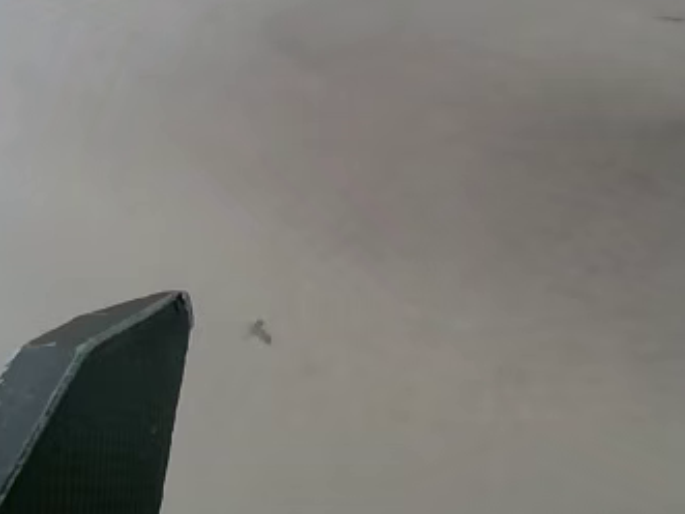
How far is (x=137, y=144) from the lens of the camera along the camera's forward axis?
0.272 meters

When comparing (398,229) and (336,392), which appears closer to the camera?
(336,392)

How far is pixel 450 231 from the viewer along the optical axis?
256 mm

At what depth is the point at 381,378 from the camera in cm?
21.2

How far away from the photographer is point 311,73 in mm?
311

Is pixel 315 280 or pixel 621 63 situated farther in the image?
pixel 621 63

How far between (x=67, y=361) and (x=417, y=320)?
16.1 centimetres

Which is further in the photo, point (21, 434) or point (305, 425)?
point (305, 425)

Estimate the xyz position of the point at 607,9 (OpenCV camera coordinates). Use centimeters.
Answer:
(12.6, -11.8, 37.9)

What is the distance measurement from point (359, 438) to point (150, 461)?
0.114m

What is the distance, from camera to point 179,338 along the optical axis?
10.1 cm

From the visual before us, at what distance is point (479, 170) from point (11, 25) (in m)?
0.184

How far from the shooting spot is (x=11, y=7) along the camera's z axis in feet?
1.068

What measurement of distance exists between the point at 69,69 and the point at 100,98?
0.071 ft

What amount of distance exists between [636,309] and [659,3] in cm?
22.1

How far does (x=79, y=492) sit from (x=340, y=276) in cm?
16.8

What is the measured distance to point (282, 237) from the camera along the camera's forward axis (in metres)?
0.246

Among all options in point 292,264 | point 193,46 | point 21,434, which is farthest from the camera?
point 193,46

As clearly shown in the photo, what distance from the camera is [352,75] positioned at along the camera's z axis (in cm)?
31.3

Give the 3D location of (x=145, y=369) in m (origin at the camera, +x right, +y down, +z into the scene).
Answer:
(-0.021, 0.012, 0.088)

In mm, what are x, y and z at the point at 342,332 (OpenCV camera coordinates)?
(0, 20, 222)

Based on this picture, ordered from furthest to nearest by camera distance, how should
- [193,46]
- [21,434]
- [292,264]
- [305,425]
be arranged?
1. [193,46]
2. [292,264]
3. [305,425]
4. [21,434]

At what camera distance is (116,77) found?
297 millimetres
